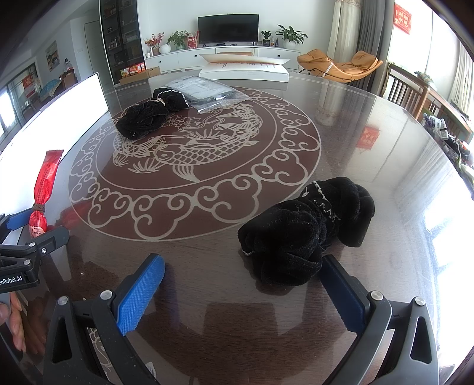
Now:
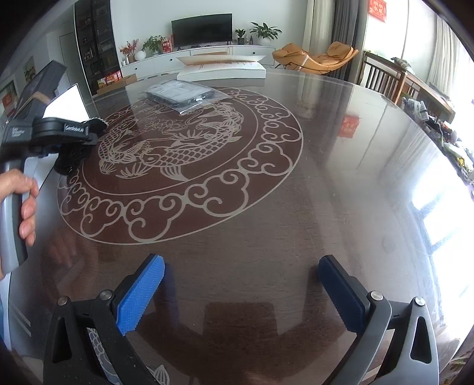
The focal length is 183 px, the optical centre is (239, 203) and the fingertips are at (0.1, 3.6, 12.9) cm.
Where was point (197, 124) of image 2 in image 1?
[215, 124]
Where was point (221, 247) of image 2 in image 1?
[225, 255]
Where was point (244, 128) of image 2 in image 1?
[262, 133]
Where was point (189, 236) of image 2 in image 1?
[193, 239]
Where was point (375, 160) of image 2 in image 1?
[391, 175]
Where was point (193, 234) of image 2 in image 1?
[198, 238]
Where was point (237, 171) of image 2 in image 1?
[250, 177]
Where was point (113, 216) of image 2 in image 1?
[121, 210]
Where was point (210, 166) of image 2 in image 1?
[223, 169]
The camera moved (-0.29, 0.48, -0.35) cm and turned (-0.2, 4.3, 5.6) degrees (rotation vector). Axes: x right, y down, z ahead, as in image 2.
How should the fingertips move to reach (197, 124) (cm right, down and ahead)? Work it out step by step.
In image 1: (215, 124)
Lens distortion: small
Without the rotation = (215, 124) rotated by (0.2, -4.3, -5.6) degrees = (193, 126)
Shift in x = 193 - 197 = -4 px, too small to triangulate
Estimated depth ~ 21.8 cm
Right of the camera ~ -5.5 cm
Down from the camera ~ -10.3 cm
Offset = (right, down, depth) - fingertips = (-5.5, -10.3, 21.8) - (0.1, 3.6, 12.9) = (-5.6, -13.9, 8.9) cm
Between the fingers? no
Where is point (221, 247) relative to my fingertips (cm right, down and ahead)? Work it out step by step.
In image 1: (225, 255)
Lens distortion: small
Without the rotation = (225, 255) rotated by (0.2, -4.3, -5.6) degrees = (216, 256)
Shift in y = 256 - 247 = 9 px, too small to triangulate
Estimated depth ~ 12.3 cm
Right of the camera = (x - centre x) * depth / focal length = (221 - 239) * 12.3 / 183 = -1.2 cm
Down from the camera = (y - centre y) * depth / focal length = (247 - 203) * 12.3 / 183 = 3.0 cm
Offset = (right, down, depth) - fingertips = (-1.2, 3.0, 12.3) - (0.1, 3.6, 12.9) = (-1.3, -0.6, -0.6) cm
Between the fingers? yes
